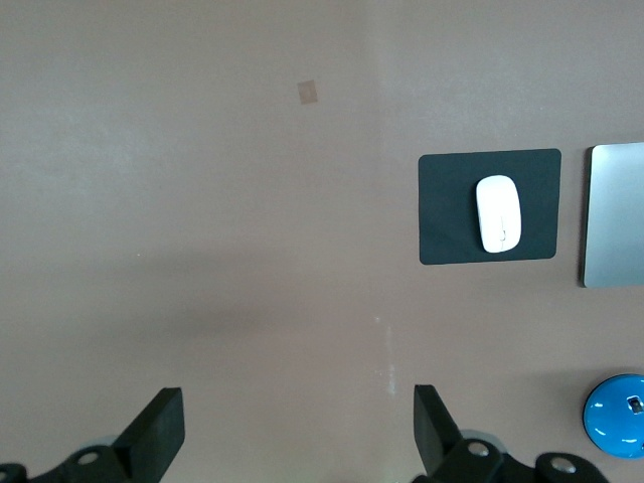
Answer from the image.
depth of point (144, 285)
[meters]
0.597 meters.

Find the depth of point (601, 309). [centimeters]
60.4 centimeters.

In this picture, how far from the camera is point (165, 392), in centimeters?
15.4 centimeters.

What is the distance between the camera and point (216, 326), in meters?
0.610 meters.

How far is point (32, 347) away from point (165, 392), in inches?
24.5 inches.

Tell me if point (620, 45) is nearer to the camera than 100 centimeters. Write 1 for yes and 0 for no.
1

